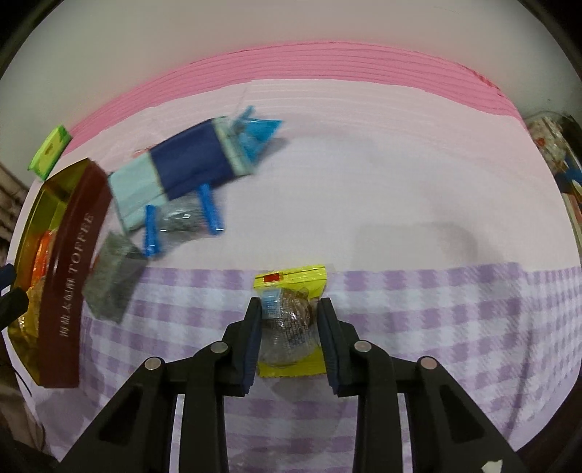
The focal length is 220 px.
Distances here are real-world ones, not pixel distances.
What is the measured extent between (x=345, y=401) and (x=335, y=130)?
20.0 cm

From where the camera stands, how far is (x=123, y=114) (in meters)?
0.260

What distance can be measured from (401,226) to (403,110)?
5.59 inches

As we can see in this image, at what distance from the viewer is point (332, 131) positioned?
173mm

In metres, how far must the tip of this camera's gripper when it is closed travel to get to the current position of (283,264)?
0.028

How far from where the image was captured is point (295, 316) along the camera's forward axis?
0.328 ft

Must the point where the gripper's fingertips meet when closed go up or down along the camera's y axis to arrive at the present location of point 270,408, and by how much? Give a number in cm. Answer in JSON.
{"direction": "down", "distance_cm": 5.4}

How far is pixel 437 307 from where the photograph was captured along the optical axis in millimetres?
115

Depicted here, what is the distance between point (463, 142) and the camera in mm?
161

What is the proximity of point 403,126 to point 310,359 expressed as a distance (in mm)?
207

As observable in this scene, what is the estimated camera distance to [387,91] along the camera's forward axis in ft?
0.639

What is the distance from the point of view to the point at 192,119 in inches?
8.10

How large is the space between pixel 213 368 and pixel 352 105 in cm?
23.5

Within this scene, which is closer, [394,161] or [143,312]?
[143,312]

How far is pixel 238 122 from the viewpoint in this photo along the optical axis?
15.0 centimetres

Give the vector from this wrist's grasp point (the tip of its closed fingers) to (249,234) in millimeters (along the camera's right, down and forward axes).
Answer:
(-27, -46, 16)

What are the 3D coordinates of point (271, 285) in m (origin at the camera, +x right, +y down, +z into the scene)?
(-0.009, 0.018, 0.111)

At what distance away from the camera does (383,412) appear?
0.154ft

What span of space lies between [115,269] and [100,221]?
9.1cm

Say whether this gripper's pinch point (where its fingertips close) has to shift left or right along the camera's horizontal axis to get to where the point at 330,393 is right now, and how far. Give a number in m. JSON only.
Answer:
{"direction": "right", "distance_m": 0.021}

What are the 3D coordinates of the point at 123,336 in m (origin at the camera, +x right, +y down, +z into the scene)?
(-0.124, 0.066, 0.127)

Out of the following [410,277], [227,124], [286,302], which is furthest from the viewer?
[227,124]

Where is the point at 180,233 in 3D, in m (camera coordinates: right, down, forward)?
(-0.073, -0.011, 0.142)

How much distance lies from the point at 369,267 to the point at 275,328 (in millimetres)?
67

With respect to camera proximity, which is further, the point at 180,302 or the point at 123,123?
the point at 123,123

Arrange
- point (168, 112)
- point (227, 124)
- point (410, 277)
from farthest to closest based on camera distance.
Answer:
point (168, 112), point (227, 124), point (410, 277)
